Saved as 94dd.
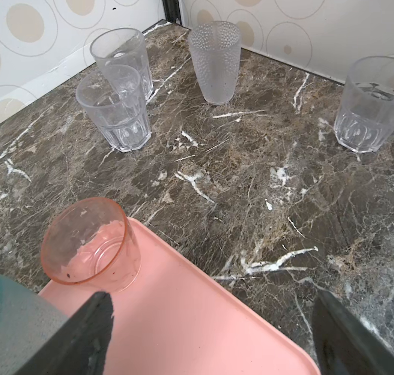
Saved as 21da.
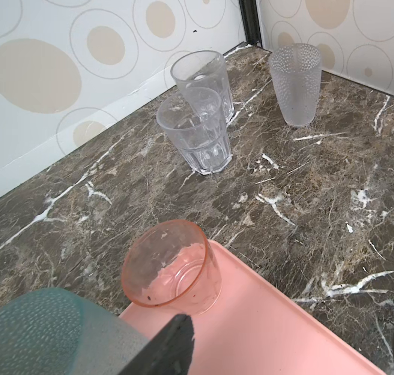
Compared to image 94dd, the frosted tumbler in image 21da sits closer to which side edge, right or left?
Right.

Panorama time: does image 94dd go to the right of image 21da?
Yes.

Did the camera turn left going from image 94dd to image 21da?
Yes.

